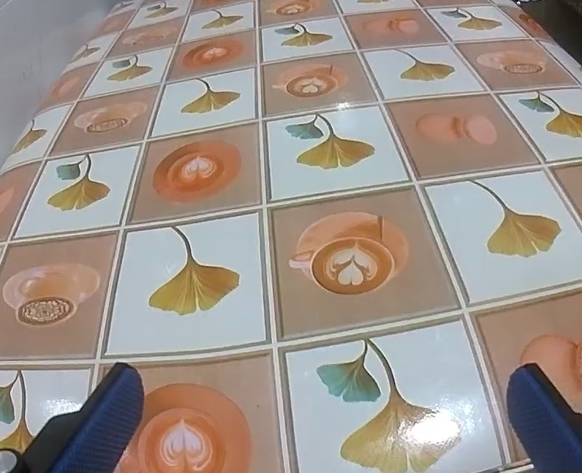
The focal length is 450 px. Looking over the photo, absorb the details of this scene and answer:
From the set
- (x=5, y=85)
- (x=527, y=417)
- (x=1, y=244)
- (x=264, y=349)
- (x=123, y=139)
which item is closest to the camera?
(x=527, y=417)

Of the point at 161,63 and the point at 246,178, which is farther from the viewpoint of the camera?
the point at 161,63

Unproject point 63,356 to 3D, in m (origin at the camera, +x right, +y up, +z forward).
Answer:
(-0.128, -0.066, 0.222)

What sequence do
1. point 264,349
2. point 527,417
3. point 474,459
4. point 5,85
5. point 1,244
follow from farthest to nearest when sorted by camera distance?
point 5,85 → point 1,244 → point 264,349 → point 474,459 → point 527,417

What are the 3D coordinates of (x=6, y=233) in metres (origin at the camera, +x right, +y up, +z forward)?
(-0.216, 0.003, 0.293)

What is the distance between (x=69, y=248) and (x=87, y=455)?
0.23 metres

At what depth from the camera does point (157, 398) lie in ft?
0.67

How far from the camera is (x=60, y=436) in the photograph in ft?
0.24

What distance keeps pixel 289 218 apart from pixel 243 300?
6.2 cm

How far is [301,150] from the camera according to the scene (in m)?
0.32

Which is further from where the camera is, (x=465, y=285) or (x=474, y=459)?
(x=465, y=285)

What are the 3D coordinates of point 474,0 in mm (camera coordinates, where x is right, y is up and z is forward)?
(223, 297, 472)

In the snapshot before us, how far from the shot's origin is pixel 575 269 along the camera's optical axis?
21.5 cm

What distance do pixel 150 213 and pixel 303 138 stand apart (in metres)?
0.12

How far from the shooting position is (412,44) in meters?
0.41

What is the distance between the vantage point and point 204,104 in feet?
1.24

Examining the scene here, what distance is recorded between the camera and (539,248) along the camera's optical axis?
229 mm

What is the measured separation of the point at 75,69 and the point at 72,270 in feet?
1.12

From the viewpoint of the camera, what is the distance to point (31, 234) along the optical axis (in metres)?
0.29

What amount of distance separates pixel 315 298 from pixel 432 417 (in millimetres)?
86

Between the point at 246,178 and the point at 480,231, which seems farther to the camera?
the point at 246,178

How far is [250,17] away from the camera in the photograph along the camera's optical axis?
1.643 ft

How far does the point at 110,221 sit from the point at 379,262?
0.18 m
